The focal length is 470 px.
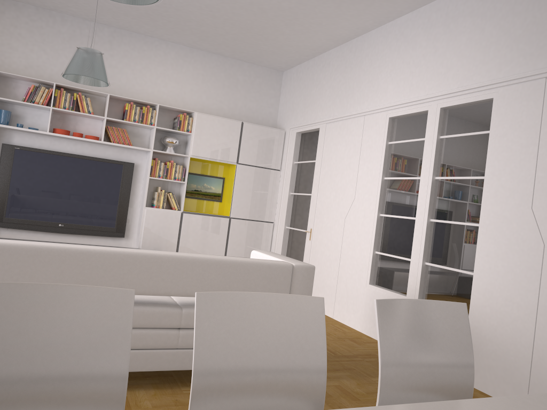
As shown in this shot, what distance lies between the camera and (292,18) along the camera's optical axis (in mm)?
5663

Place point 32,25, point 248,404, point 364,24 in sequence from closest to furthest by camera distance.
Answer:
1. point 248,404
2. point 364,24
3. point 32,25

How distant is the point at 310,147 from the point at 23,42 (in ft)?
14.1

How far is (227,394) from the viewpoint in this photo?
58.2 inches

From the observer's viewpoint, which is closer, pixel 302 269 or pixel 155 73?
pixel 302 269

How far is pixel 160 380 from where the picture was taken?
313 cm

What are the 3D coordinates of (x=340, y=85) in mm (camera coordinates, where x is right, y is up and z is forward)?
(873, 1437, 6218)

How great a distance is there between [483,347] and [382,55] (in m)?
3.32

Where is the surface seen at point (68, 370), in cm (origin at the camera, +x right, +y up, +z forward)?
(-56, -48, 130)

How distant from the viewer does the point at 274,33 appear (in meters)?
6.20

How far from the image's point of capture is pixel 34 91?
19.9ft

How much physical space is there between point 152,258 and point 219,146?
4298 mm

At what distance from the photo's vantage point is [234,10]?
564 cm

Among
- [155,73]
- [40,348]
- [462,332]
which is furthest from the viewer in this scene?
[155,73]

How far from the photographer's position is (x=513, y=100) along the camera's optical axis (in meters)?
3.79

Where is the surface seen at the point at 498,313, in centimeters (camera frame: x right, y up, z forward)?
(174, -91, 367)

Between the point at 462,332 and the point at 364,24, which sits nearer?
the point at 462,332

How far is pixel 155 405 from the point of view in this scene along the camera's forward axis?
274 centimetres

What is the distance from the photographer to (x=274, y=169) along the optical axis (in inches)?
294

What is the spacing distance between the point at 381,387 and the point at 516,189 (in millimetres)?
2567

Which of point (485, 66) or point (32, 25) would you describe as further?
point (32, 25)

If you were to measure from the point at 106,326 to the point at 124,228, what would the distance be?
5604 millimetres

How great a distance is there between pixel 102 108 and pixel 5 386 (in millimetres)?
5915
